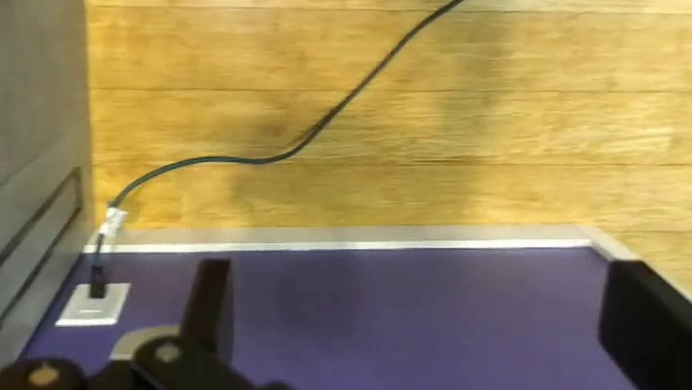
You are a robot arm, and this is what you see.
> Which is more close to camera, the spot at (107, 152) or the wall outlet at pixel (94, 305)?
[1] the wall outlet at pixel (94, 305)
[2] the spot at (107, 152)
1
